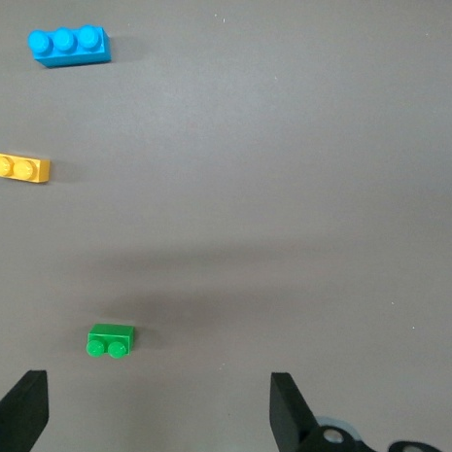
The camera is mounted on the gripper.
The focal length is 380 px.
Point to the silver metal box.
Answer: not in view
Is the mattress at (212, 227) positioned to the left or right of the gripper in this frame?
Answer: mattress not found
